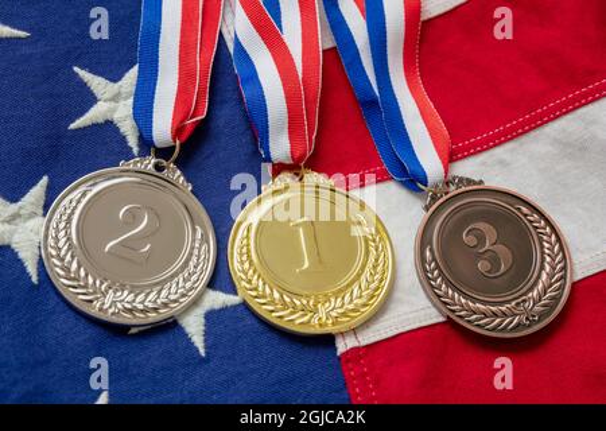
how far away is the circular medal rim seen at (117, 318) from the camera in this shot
37.3 cm
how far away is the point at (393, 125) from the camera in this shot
42.7 cm
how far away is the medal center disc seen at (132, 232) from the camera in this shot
38.5 cm
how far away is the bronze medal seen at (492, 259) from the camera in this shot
40.5 cm
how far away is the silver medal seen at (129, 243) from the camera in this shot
38.3 cm
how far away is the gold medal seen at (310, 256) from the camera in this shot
39.8 cm
